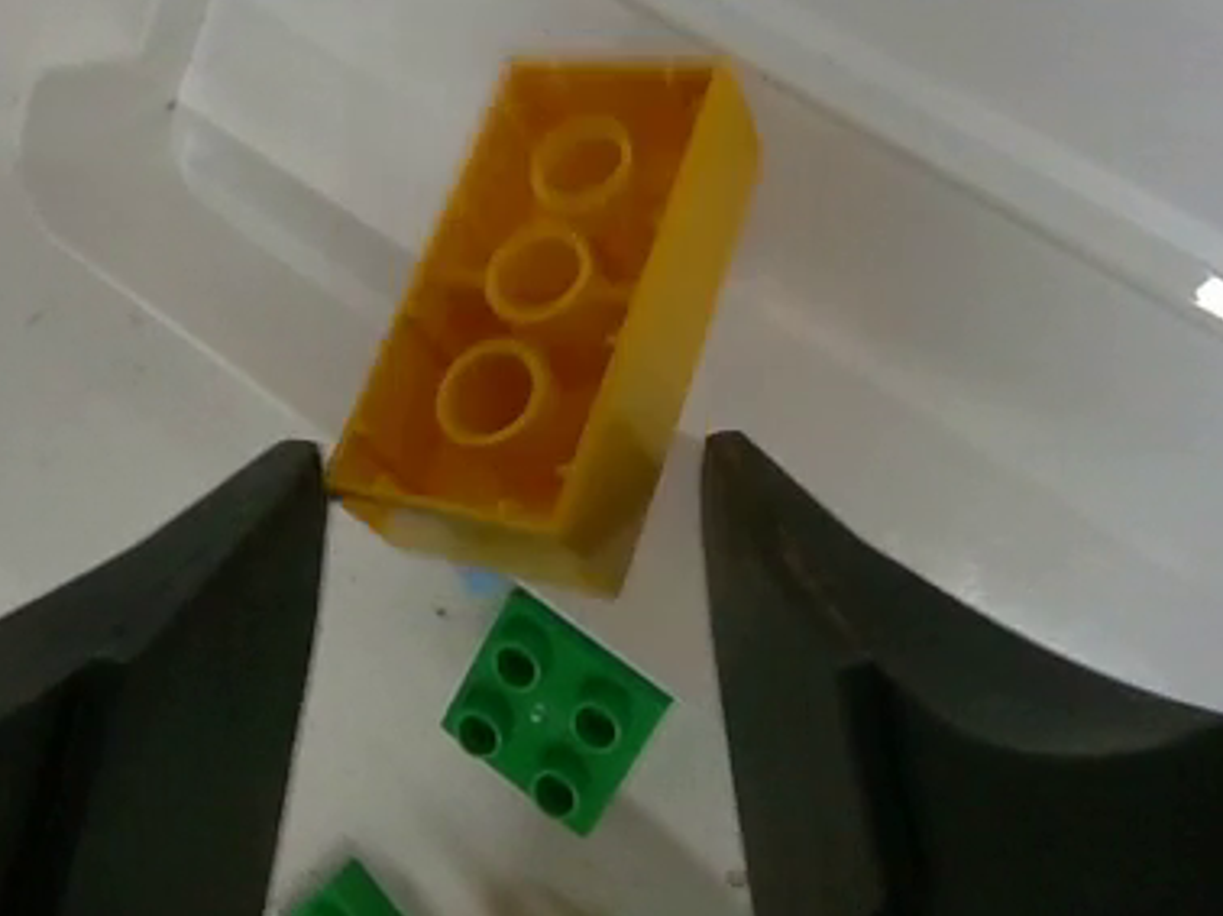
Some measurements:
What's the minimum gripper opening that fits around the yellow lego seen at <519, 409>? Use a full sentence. Measured across, the yellow lego seen at <519, 409> comes to 3.7cm.
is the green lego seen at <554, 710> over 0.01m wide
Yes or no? yes
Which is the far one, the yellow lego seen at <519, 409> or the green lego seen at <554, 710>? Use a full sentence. When the yellow lego seen at <519, 409> and the green lego seen at <554, 710> are compared by camera distance, the farther is the green lego.
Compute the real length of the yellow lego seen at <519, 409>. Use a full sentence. End to end, the yellow lego seen at <519, 409> spans about 6.4cm.
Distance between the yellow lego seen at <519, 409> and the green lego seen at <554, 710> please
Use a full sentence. The direct distance between the yellow lego seen at <519, 409> and the green lego seen at <554, 710> works out to 8.2cm.
